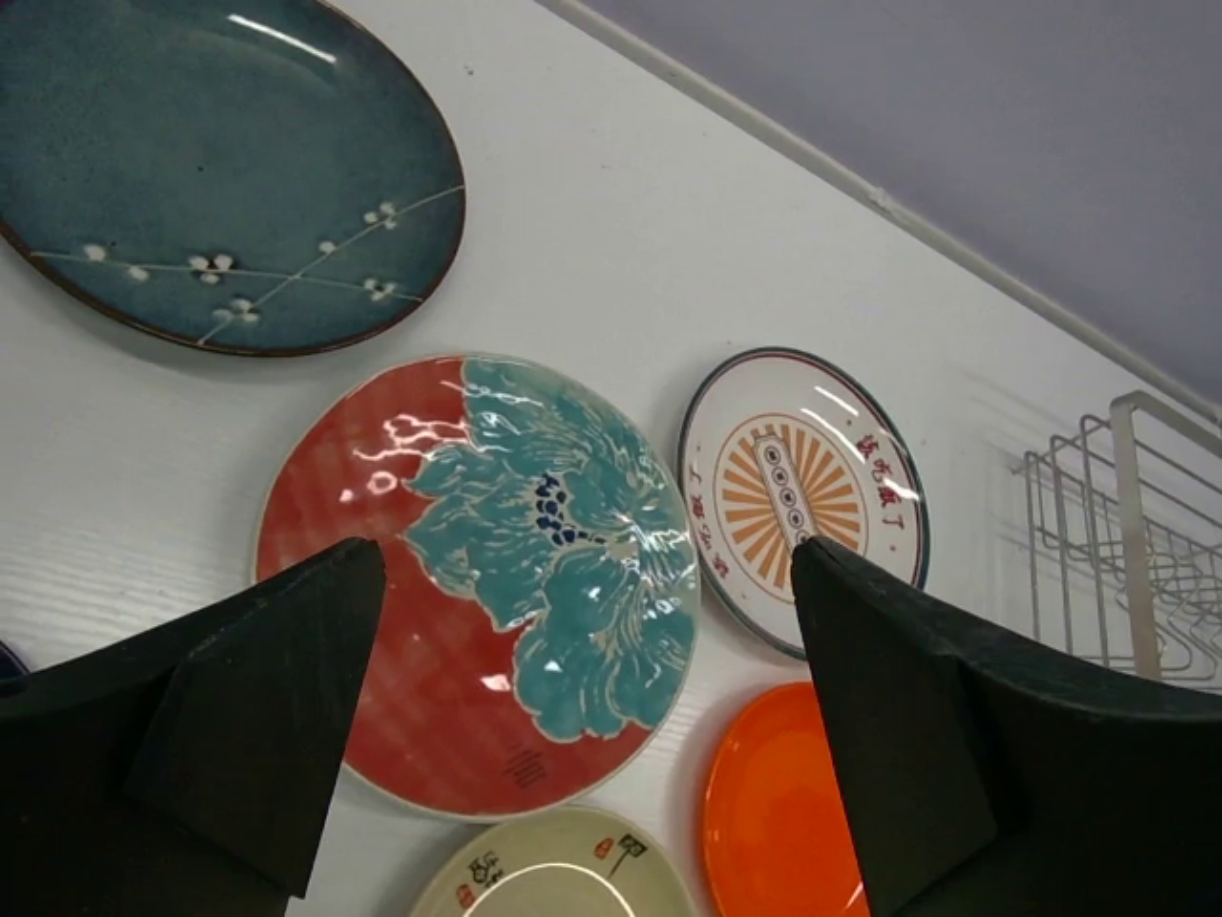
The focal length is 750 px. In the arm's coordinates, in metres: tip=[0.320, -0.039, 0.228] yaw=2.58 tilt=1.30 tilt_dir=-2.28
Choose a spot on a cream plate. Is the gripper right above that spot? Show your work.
Cream plate: at (791, 457)
Where the gripper would land: (381, 665)
Error right in the image ≈ 0.245 m
Error up in the image ≈ 0.144 m
Image right, in the arm's axes = (cos(yaw), sin(yaw)) = (cos(2.58), sin(2.58)) = (-0.846, 0.533)
Image up, in the arm's axes = (-sin(yaw), cos(yaw)) = (-0.533, -0.846)
Move = error right · image right + error up · image up = 0.245 · (-0.846, 0.533) + 0.144 · (-0.533, -0.846) = (-0.284, 0.009) m
New position = tip + move = (0.320, -0.039) + (-0.284, 0.009) = (0.036, -0.030) m
Distance to move = √((-0.284)² + 0.009²) = 0.284 m
Lined up (within 0.02 m)? 0.284 ≥ 0.02, so no
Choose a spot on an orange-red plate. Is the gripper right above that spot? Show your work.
Orange-red plate: at (778, 845)
Where the gripper would land: (381, 665)
Error right in the image ≈ 0.217 m
Error up in the image ≈ -0.082 m
Image right, in the arm's axes = (cos(yaw), sin(yaw)) = (cos(2.58), sin(2.58)) = (-0.846, 0.533)
Image up, in the arm's axes = (-sin(yaw), cos(yaw)) = (-0.533, -0.846)
Move = error right · image right + error up · image up = 0.217 · (-0.846, 0.533) + (-0.082) · (-0.533, -0.846) = (-0.140, 0.185) m
New position = tip + move = (0.320, -0.039) + (-0.140, 0.185) = (0.180, 0.146) m
Distance to move = √((-0.140)² + 0.185²) = 0.232 m
Lined up (within 0.02 m)? 0.232 ≥ 0.02, so no
